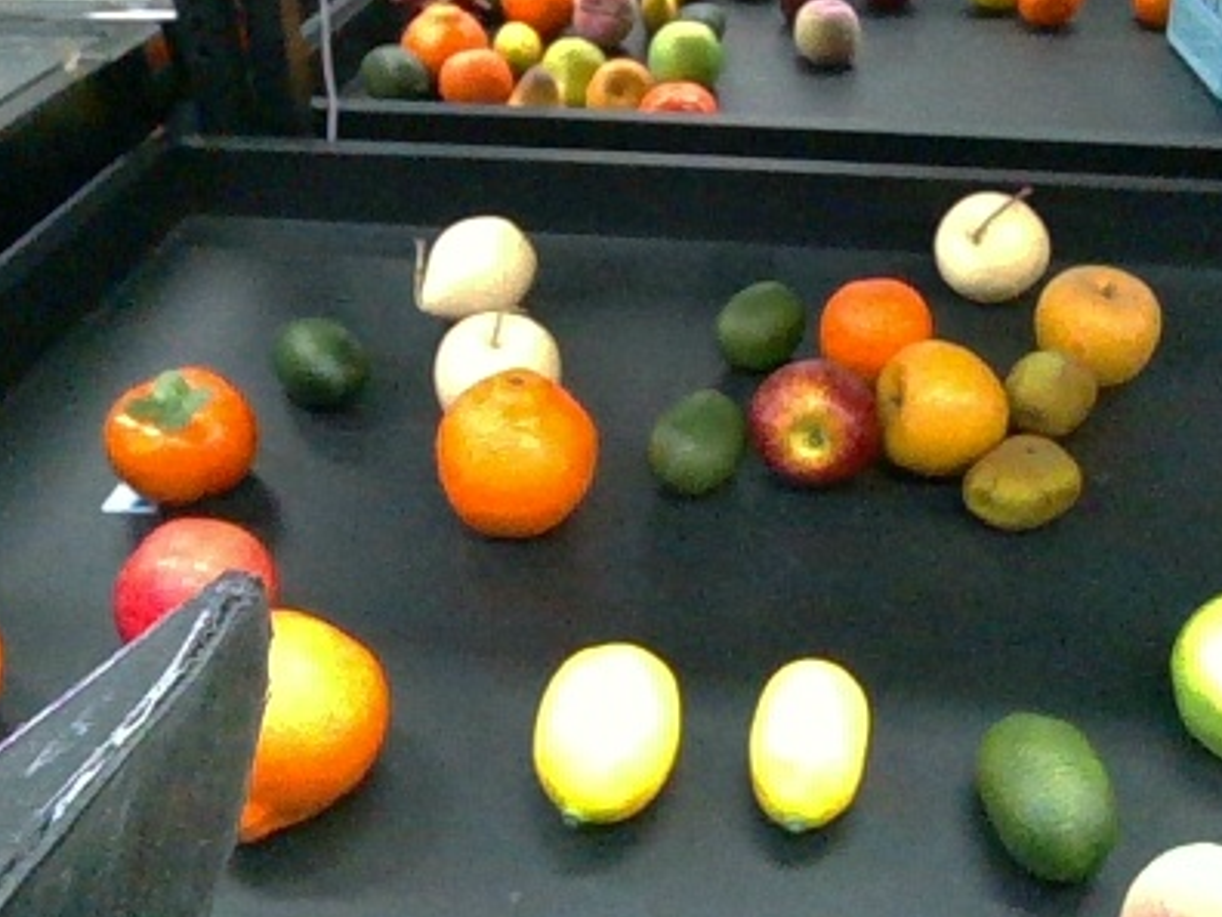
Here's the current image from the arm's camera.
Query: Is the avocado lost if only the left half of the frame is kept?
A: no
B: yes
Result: B
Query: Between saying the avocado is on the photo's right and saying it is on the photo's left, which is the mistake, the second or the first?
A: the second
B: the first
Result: A
